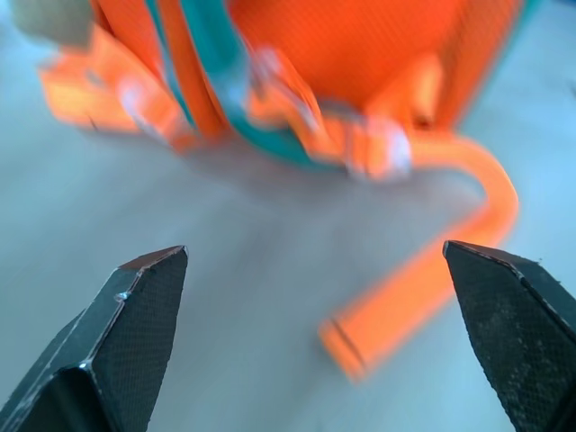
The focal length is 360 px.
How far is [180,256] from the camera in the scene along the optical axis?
0.315 ft

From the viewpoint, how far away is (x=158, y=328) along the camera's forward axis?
80 millimetres

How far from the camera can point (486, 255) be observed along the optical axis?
83 mm

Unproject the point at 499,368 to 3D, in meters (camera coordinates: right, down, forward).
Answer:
(0.047, 0.033, 0.076)

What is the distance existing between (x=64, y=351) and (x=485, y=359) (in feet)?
0.289

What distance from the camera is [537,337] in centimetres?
6.5

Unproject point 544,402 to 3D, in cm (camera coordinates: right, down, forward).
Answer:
(4.7, 3.4, 6.4)

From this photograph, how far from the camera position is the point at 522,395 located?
6.9 centimetres

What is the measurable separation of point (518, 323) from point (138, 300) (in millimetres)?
76

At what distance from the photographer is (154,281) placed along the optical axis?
7.9 cm

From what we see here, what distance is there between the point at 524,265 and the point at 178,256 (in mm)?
81

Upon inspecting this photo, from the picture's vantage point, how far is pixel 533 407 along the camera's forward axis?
6.6 centimetres

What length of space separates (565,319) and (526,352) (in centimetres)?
1.2

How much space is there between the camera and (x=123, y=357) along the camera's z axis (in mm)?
65

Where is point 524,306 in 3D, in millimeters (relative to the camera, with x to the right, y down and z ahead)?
(47, 18, 69)

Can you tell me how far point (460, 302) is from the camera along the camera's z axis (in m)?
0.097

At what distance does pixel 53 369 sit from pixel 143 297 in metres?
0.020
